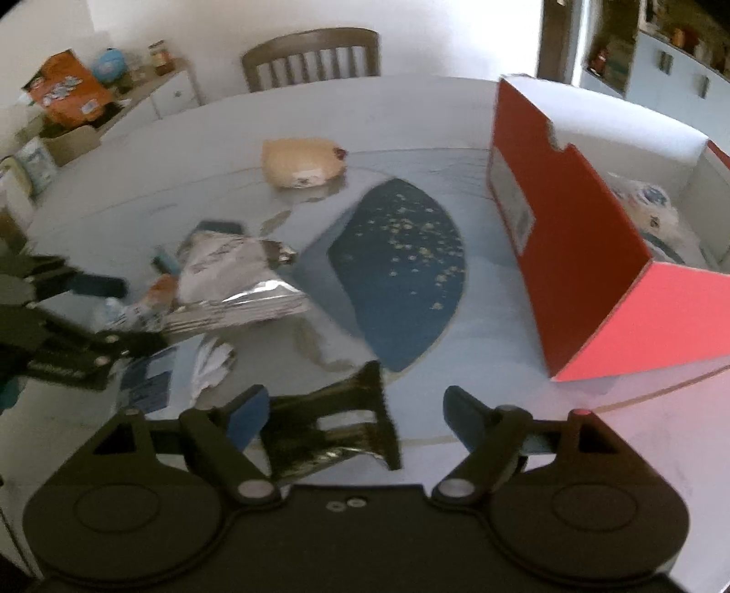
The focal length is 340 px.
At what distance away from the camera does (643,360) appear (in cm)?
15.1

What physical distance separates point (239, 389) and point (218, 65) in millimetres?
1259

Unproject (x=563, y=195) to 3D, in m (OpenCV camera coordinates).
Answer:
(0.111, -0.062, 0.151)

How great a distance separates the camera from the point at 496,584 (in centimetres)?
3.3

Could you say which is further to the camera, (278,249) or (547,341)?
(278,249)

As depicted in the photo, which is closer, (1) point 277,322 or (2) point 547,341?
(2) point 547,341

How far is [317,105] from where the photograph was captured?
43.5 cm

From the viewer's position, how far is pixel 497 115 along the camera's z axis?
0.748 feet

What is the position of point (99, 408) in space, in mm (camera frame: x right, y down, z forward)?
(-194, 73, 193)

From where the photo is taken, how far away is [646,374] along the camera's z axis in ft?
0.551

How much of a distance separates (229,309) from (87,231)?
32.9 cm

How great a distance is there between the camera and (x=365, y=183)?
30.3cm

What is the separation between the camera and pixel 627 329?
12.5 centimetres

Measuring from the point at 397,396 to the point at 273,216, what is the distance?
193 millimetres

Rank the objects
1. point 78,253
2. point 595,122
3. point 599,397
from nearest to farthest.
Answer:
point 599,397
point 595,122
point 78,253

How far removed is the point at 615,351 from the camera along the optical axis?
0.142m

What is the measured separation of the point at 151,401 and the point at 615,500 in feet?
0.671

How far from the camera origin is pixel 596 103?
0.201m

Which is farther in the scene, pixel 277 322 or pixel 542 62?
pixel 542 62

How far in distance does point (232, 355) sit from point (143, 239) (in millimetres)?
197

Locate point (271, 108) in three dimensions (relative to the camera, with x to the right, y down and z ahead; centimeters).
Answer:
(-13.5, -31.8, 45.1)

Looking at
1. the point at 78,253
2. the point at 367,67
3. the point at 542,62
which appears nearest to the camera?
the point at 78,253

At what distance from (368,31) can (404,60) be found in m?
0.193
